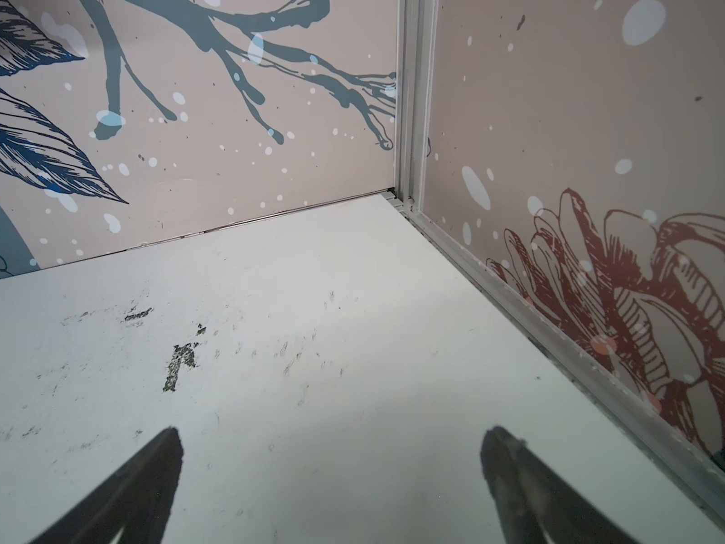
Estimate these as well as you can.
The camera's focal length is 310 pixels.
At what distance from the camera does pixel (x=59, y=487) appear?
17.9 cm
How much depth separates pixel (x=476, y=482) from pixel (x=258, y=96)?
21.2 cm
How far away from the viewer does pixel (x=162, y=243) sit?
40.0 cm
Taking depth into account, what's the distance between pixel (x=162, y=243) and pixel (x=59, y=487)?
29.0 cm
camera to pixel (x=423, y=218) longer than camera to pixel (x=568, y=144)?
yes
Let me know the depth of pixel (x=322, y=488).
18.3 cm
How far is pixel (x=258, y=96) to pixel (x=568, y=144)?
36.0 cm
